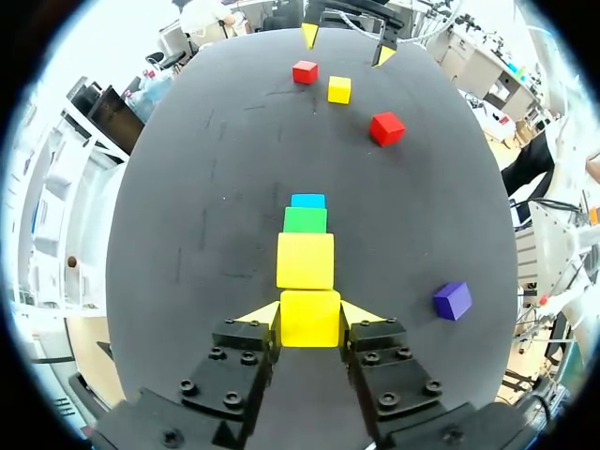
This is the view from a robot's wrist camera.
Who's closer to the camera, the held yellow cube located at (309, 319) or pixel (337, 395)? Answer in a sentence.
It looks like the held yellow cube located at (309, 319) is nearer.
So how much further back is pixel (214, 178) than pixel (264, 336), then? Tell me briefly.
About 14.7cm.
whether pixel (443, 87) is farther from the viewer than pixel (335, 149)
yes
camera to pixel (312, 361) distance pls
Answer in a sentence.
The depth is 16.8cm.
distance from pixel (443, 87) to pixel (335, 149)? Answer in a sentence.
That's roughly 34.3cm.
How far apart, point to point, are the held yellow cube located at (309, 319) and pixel (312, 361)? Answer in a sentence.
That's roughly 11.1cm.
Work out how far pixel (263, 136) is from the camera's viewpoint. Answer in a sentence.
I'd say 23.1cm.
I'm wondering how far pixel (337, 395) is from pixel (264, 336). Tell me briefly.
~16.7cm
